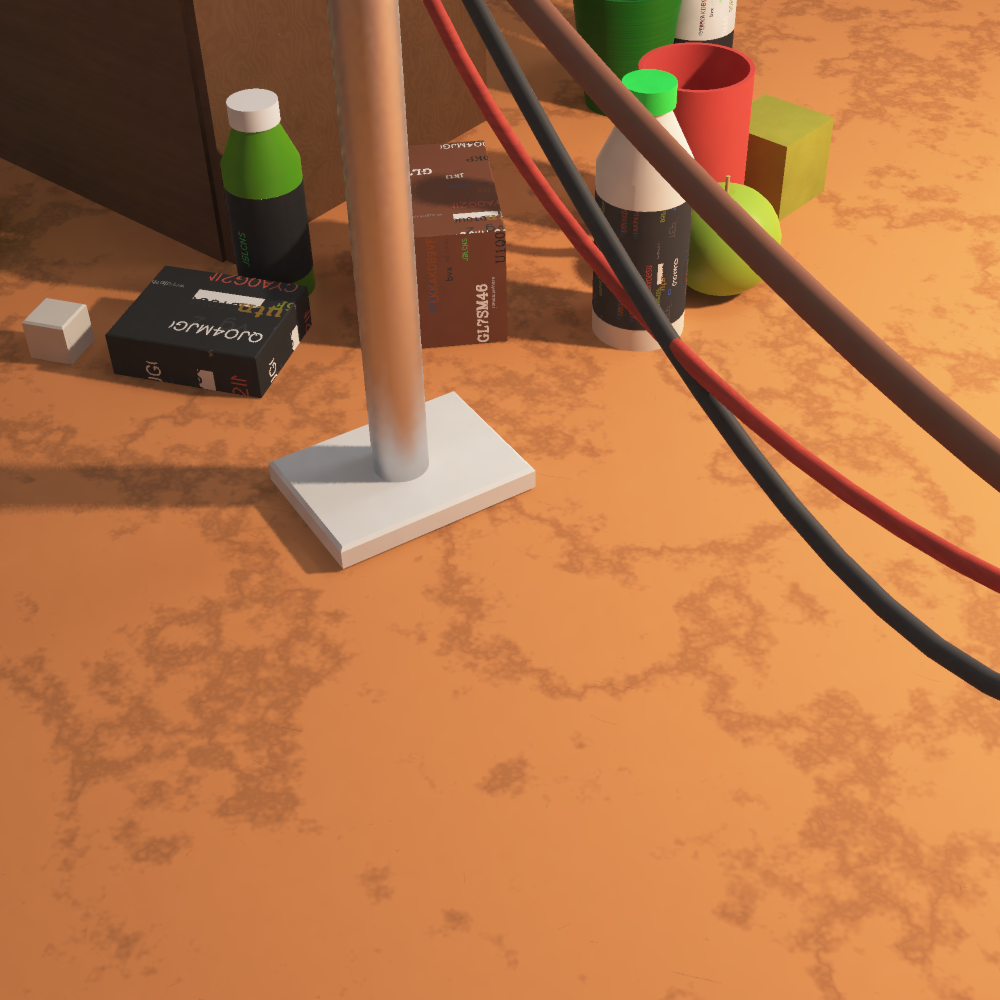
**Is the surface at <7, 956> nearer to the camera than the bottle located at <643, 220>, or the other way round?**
the surface at <7, 956>

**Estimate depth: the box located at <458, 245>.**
83.1 centimeters

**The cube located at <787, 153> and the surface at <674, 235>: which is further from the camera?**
the cube located at <787, 153>

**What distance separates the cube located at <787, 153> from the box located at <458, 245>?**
25.3 centimeters

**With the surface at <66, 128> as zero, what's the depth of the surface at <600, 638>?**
-30.0 centimeters

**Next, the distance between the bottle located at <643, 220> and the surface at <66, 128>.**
42.7 centimeters

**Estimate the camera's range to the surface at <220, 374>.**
83.7 centimeters

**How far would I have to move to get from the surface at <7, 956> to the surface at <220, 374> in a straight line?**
36.8 centimeters

